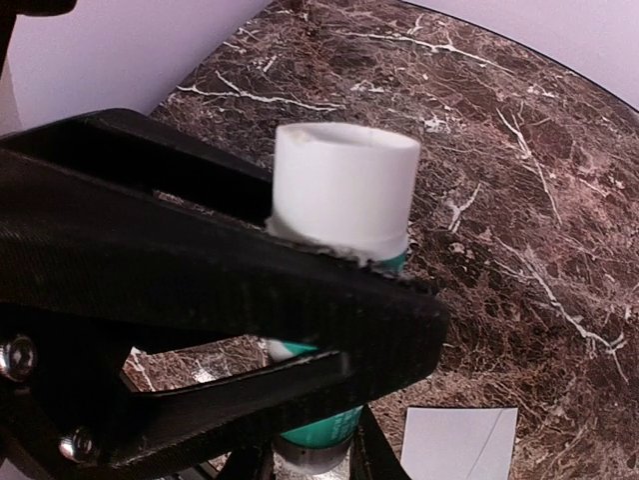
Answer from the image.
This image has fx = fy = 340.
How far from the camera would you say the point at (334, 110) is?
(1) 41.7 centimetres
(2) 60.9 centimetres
(1)

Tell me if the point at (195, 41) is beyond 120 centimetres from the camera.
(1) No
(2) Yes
(1)

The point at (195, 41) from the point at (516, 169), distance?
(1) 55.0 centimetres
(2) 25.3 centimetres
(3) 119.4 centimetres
(1)

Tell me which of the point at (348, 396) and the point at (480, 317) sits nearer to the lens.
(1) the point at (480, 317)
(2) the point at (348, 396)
(2)

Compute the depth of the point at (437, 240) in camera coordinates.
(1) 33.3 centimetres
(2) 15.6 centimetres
(1)

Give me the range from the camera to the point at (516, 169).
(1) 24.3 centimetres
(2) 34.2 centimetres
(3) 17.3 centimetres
(2)

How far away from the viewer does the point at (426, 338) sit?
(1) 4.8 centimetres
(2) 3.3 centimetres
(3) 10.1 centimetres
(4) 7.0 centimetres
(1)

